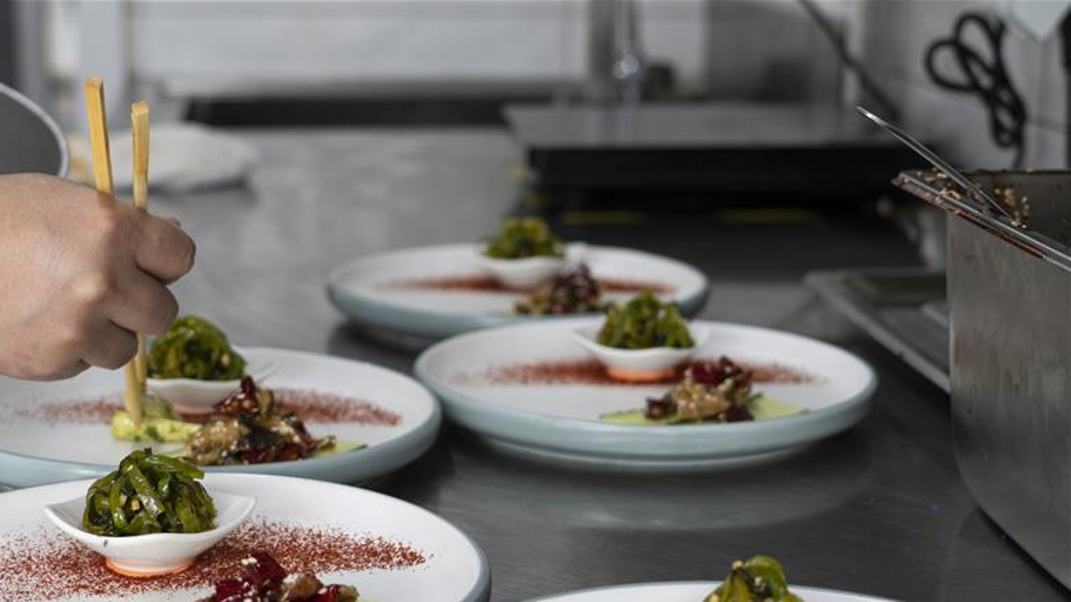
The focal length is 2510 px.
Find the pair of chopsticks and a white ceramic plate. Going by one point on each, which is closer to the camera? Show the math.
Pair of chopsticks: pixel (138, 201), depth ≈ 121.0 cm
White ceramic plate: pixel (88, 448), depth ≈ 134.9 cm
Compare the depths: 121.0 < 134.9
Answer: pair of chopsticks
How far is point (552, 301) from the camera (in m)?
1.68
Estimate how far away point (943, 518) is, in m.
1.28
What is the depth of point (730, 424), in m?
1.34
